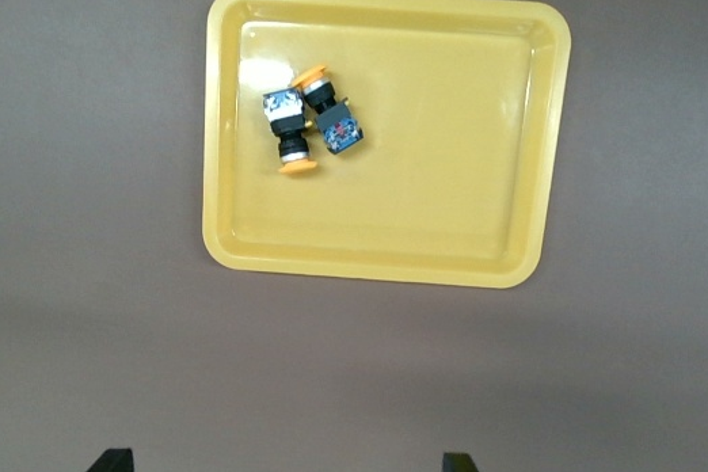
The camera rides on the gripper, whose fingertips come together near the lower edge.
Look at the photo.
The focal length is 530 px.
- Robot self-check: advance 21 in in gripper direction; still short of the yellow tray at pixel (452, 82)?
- No
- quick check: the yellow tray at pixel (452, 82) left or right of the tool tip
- Right for the yellow tray at pixel (452, 82).
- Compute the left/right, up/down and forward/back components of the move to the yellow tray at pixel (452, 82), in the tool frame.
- Move 5.4 in to the right, 8.1 in up and 14.6 in forward.
